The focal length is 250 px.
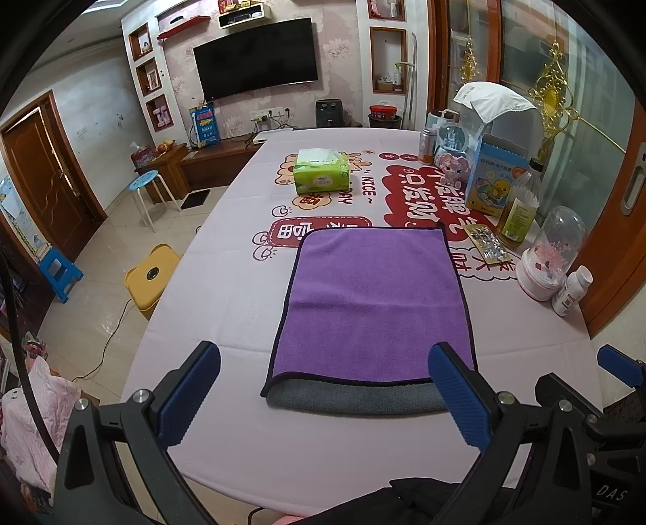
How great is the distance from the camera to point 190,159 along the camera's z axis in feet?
6.46

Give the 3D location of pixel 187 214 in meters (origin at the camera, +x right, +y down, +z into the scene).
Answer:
(-1.215, -0.540, 1.975)

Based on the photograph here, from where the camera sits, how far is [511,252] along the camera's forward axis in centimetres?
42.1

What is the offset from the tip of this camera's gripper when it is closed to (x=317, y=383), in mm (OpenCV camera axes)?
(-5, 105, 165)

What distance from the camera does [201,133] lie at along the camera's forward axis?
2004 millimetres

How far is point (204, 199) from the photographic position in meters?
2.09

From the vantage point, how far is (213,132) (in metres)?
2.02

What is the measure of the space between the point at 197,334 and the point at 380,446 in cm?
32.5

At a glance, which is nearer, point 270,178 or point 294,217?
point 294,217

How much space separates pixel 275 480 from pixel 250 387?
13.5 cm

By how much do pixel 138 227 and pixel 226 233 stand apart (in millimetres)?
2202

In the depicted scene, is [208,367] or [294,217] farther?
[294,217]

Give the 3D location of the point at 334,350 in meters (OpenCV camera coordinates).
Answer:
(0.017, 0.106, 0.333)

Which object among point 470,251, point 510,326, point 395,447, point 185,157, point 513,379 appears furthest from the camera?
point 185,157

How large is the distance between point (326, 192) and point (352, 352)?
1.333 ft

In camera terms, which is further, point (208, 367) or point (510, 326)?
point (510, 326)

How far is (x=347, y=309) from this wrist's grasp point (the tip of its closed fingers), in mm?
245

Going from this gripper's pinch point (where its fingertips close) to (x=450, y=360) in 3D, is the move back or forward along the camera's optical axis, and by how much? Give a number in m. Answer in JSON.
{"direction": "back", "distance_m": 0.040}

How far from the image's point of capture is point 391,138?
0.83 metres

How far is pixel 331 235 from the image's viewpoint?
48.0cm

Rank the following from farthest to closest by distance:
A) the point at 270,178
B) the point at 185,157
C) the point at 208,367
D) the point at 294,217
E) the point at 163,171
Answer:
the point at 185,157 > the point at 163,171 > the point at 270,178 > the point at 294,217 > the point at 208,367

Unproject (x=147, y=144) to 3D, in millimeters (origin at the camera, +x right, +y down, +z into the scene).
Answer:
(-2473, -1836, 2539)

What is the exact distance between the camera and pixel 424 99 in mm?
1470

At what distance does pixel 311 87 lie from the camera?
173.8 cm

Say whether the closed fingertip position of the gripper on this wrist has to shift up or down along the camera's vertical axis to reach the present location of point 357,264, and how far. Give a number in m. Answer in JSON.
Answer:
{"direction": "up", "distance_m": 0.051}

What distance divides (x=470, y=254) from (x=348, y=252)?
24.5 cm

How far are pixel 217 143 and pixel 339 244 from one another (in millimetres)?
2341
